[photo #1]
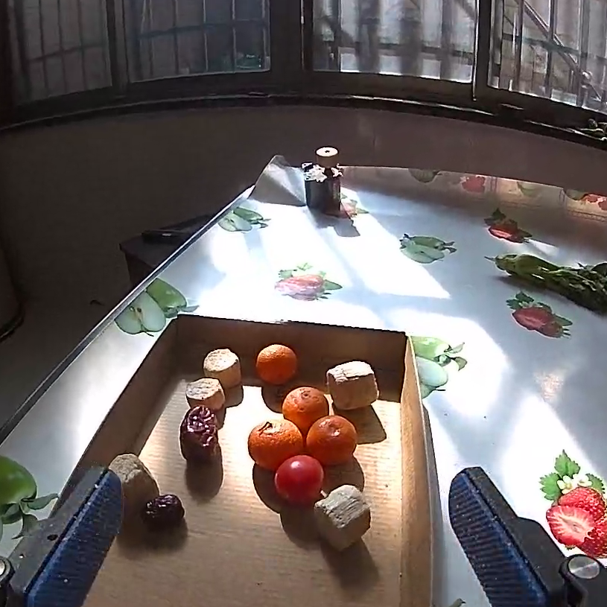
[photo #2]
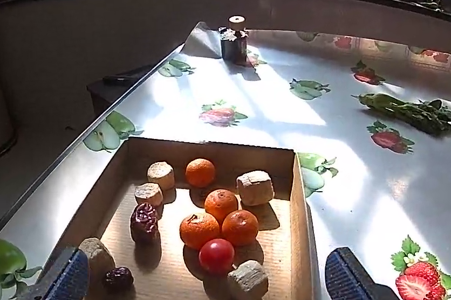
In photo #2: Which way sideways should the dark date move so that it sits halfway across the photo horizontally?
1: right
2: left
1

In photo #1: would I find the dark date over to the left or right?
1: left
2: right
1

